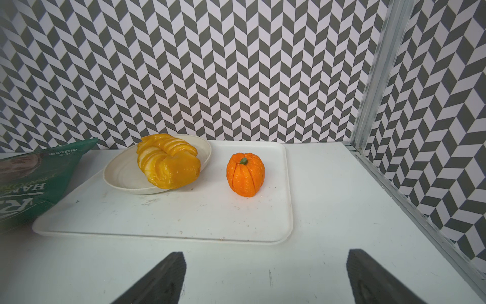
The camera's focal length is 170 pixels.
Tell the distance of the fingers tips to the flat white tray located at (184, 210).
A) 0.22 meters
B) 0.43 meters
Answer:
A
Tell the distance of the fingers tips to the metal rail located at (410, 208).
A) 0.08 meters
B) 0.38 meters
C) 0.83 meters
D) 0.17 meters
Answer:
B
